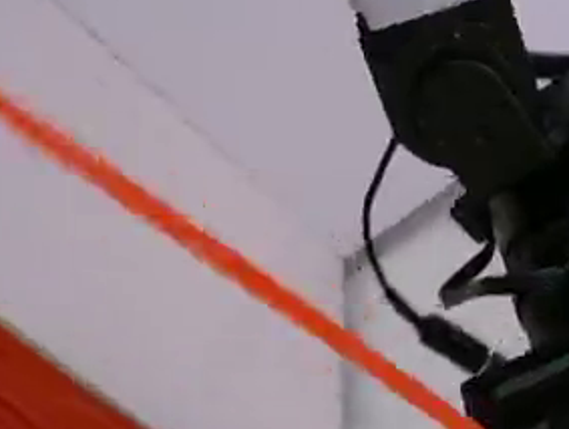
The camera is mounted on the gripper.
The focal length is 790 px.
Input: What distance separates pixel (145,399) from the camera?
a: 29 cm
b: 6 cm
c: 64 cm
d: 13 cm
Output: c
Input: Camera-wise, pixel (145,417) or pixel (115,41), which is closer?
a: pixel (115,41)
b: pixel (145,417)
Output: b
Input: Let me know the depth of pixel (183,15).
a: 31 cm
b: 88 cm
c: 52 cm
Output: b
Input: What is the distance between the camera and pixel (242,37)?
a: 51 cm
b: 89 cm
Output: b
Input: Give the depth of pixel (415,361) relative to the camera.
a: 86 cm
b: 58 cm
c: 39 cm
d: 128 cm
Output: a
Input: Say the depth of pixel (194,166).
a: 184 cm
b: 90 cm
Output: b
